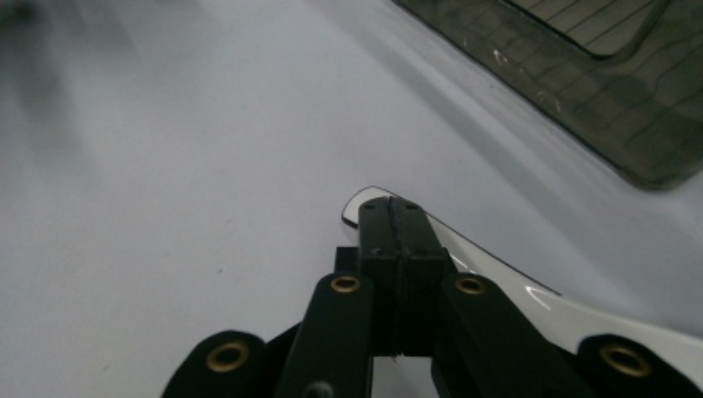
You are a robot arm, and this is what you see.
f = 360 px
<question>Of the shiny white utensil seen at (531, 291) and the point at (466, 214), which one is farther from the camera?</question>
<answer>the point at (466, 214)</answer>
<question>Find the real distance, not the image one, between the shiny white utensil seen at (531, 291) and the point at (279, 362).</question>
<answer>7 cm</answer>
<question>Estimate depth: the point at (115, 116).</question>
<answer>17 cm</answer>
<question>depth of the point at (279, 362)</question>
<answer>6 cm</answer>
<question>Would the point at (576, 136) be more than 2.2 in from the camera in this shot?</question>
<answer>yes</answer>
